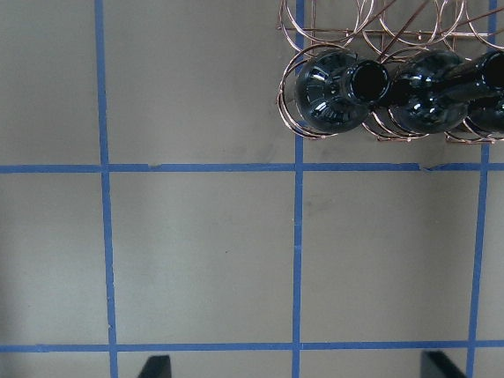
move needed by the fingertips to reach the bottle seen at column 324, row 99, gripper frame right by 3.9 centimeters, up by 13.0 centimeters, forward by 19.3 centimeters
